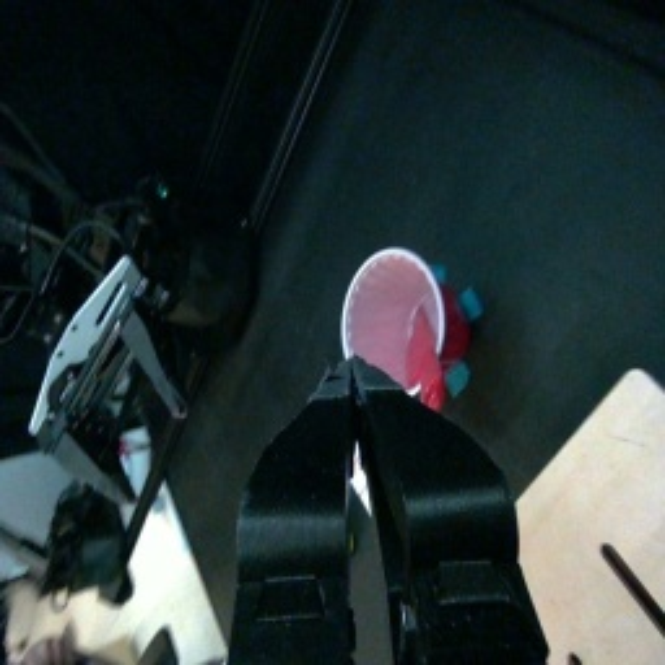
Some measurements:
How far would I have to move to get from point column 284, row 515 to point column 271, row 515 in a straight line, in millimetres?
2 mm.

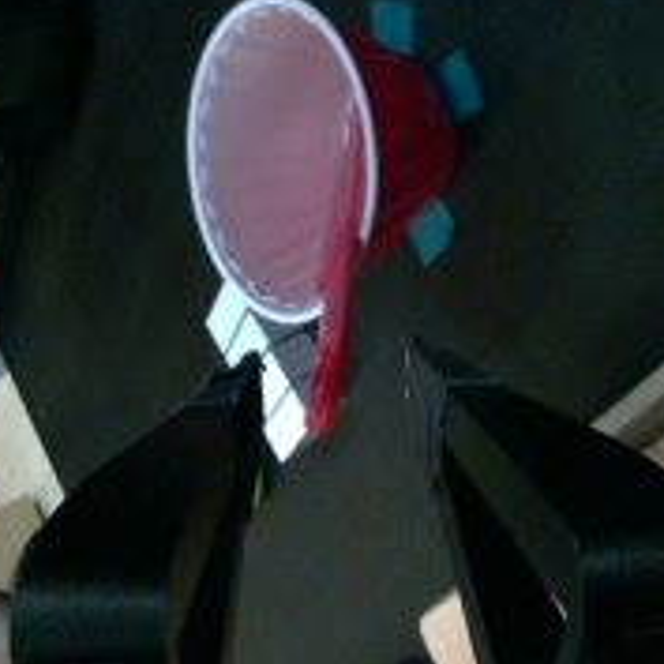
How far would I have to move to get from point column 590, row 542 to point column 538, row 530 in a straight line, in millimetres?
10 mm.

